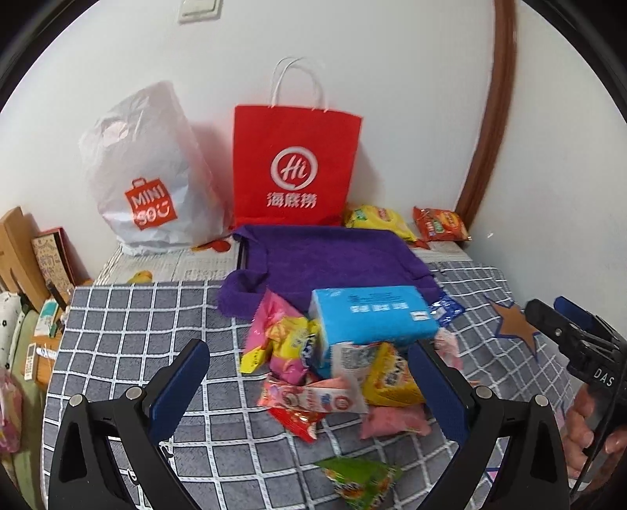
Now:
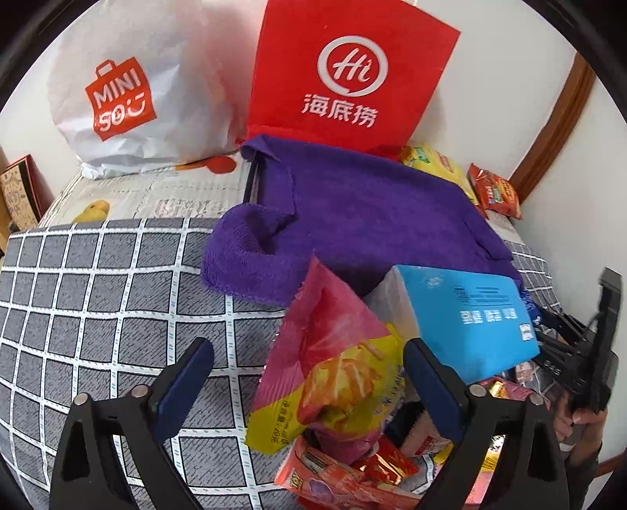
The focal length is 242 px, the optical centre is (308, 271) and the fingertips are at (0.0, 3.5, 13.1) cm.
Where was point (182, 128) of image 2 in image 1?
[193, 224]
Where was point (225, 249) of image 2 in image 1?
[229, 293]
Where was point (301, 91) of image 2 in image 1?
[264, 193]
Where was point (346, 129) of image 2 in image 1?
[298, 211]
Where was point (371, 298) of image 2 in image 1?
[310, 312]
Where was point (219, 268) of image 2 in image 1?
[226, 303]
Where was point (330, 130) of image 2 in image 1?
[288, 214]
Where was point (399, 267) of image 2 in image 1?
[316, 290]
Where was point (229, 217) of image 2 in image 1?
[229, 278]
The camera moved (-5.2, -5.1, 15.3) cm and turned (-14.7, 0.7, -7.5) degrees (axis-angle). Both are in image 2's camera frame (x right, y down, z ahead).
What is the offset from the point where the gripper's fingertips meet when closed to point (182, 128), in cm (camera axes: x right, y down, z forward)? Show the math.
In image 1: (193, 224)
Lens distortion: too large to triangulate
Depth ≈ 21.5 cm
Right of the camera ≈ -14.7 cm
Down from the camera ≈ -16.5 cm
Offset = (right, down, depth) - fingertips = (-14.7, -16.5, 21.5) - (0.0, 3.5, 13.1) = (-14.7, -20.0, 8.4) cm
Between the fingers? no
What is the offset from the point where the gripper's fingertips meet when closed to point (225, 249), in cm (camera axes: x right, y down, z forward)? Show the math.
In image 1: (229, 293)
Lens distortion: small
Corrected for the turn = (229, 293) rotated by (14.7, -0.7, 7.5) degrees = (226, 220)
Parallax in y = 220 - 249 = -29 px
Pixels from centre = 220 - 271 = -51 px
Depth = (focal length · move down - pixels from centre · move ahead) / parallax = (242 · (-5.1) - (-51) · 15.3) / (-29) = (-1234.2 - (-780.3)) / (-29) = -453.9 / (-29) = 15.7 cm
Right of the camera ≈ -5.7 cm
Down from the camera ≈ -1.5 cm
Offset = (right, down, depth) - fingertips = (-5.7, -1.5, 15.7) - (0.0, 3.5, 13.1) = (-5.7, -5.0, 2.6) cm
Between the fingers? no
